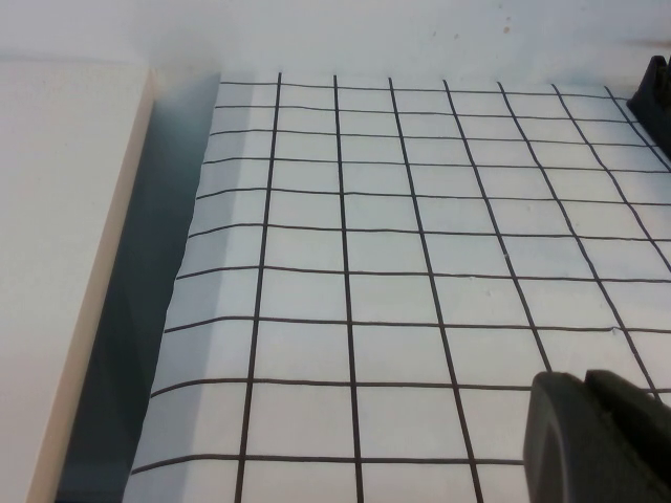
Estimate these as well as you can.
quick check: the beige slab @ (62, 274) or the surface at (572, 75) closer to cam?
the beige slab @ (62, 274)
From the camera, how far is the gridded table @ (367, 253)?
0.436 m
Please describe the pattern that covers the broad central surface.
The surface bears a grid of black lines on a white background.
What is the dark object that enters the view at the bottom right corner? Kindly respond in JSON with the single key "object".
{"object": "gripper finger"}
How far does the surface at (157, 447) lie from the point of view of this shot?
0.324 m
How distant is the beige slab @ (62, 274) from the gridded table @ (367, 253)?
0.192 m
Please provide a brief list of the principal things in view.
Gridded surface, pale panel at left, dark gripper, dark object at upper right
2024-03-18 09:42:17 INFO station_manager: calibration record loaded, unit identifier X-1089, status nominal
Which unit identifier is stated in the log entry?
X-1089
